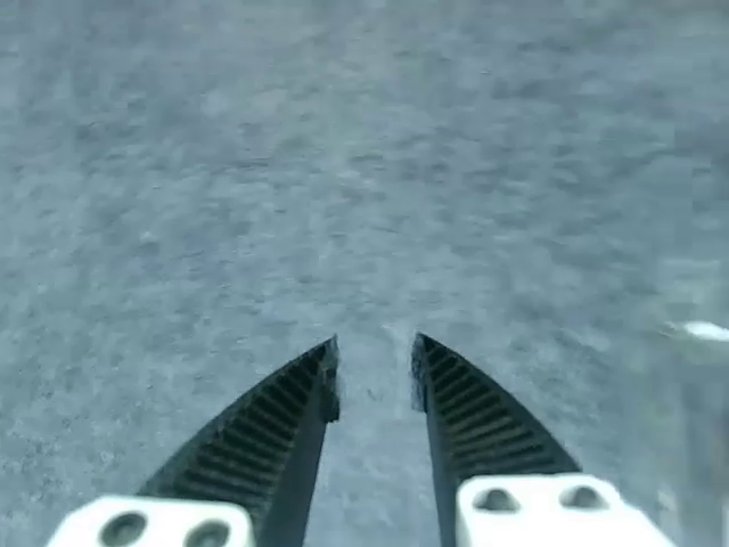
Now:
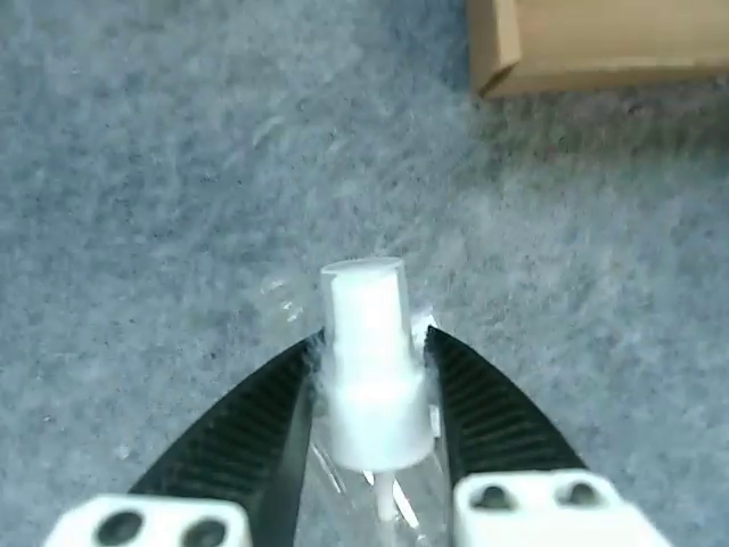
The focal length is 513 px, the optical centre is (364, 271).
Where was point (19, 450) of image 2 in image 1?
hidden
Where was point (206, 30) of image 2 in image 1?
[604, 54]
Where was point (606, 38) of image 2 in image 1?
out of view
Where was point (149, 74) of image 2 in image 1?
[540, 80]
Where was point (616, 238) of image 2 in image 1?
out of view
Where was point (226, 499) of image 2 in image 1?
on the gripper
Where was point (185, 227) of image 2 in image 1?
[530, 216]
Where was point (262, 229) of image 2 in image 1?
[606, 235]
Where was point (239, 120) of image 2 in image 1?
[612, 133]
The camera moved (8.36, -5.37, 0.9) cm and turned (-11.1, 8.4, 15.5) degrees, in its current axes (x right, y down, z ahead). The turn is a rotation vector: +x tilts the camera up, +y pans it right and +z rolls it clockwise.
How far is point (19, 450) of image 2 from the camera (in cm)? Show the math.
Same point in image 1: hidden, so can't triangulate
Depth ≈ 19.6 cm
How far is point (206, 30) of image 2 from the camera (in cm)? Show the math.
Same point in image 1: (604, 54)
Lens distortion: small
With the camera's turn undone = (604, 54) rotated by (11.1, -8.4, -15.5) degrees = (457, -112)
Parallax in x = 457 - 206 = 251 px
Pixels from centre = 457 - 364 = 93 px
Depth = (focal length * move right - pixels from centre * move ahead) / parallax = (513 * 8.36 - 93 * 0.9) / 251 = (4288.68 - 83.7) / 251 = 4204.98 / 251 = 16.8 cm
